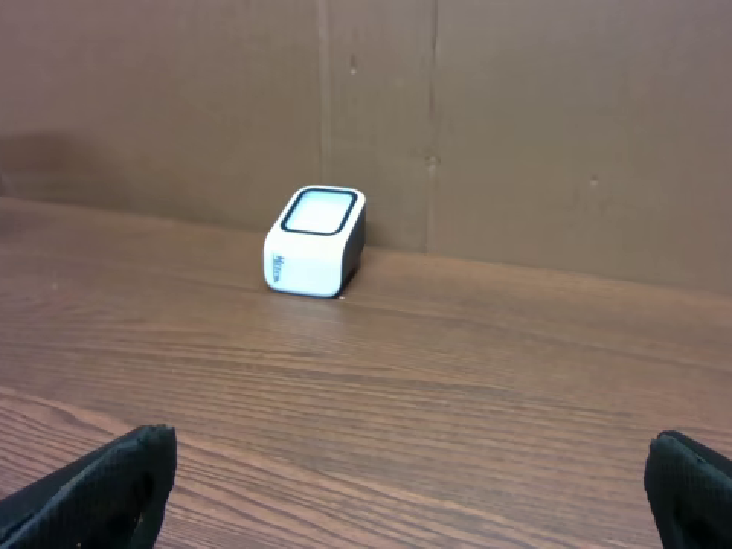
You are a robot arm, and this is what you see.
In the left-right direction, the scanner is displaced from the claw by ten centimetres left.
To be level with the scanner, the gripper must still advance forty-one centimetres.
